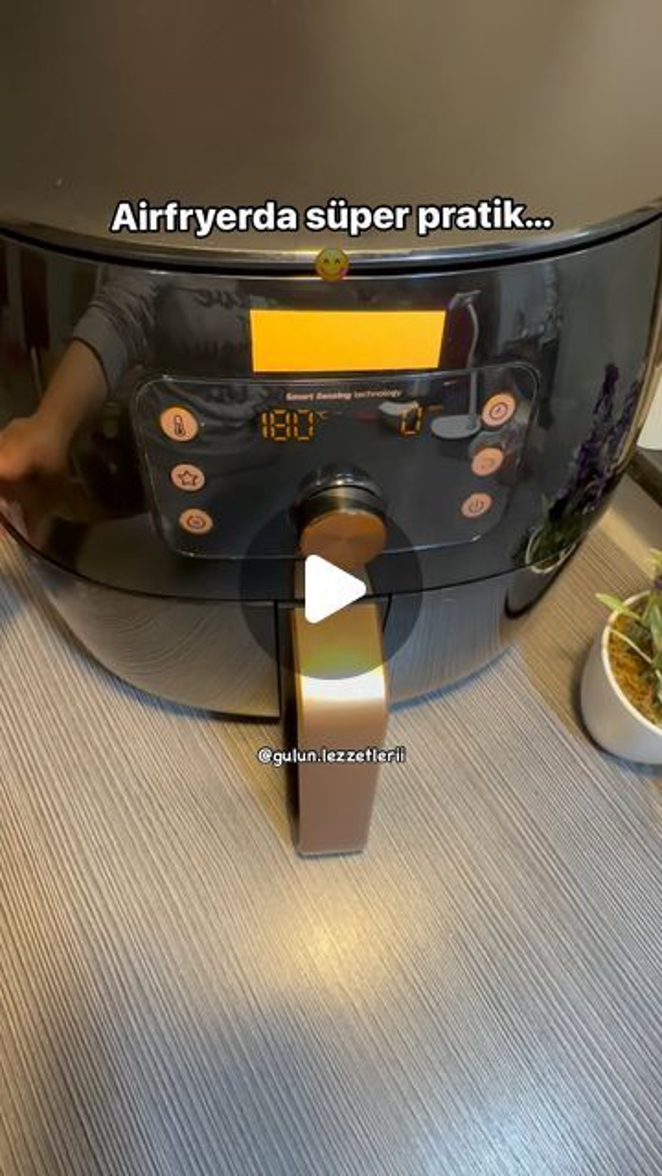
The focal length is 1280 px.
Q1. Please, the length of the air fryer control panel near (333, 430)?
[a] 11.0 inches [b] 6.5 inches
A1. [b] 6.5 inches

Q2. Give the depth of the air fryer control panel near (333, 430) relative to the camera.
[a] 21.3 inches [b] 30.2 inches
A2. [a] 21.3 inches

